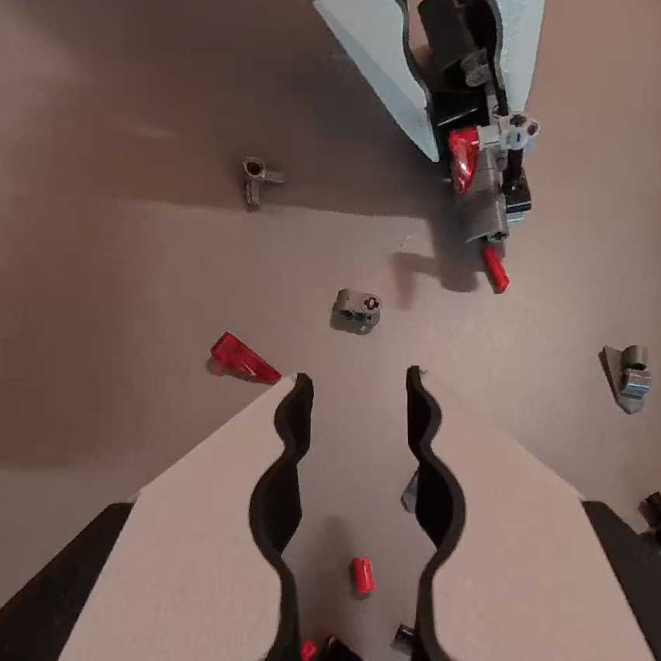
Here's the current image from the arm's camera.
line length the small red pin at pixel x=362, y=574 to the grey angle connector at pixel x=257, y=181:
140 millimetres.
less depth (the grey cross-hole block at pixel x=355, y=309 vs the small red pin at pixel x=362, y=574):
The small red pin.
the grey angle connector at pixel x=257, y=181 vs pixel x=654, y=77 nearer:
The grey angle connector at pixel x=257, y=181.
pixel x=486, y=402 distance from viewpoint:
203 millimetres.
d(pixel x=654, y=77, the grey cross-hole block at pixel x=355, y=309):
178 millimetres.
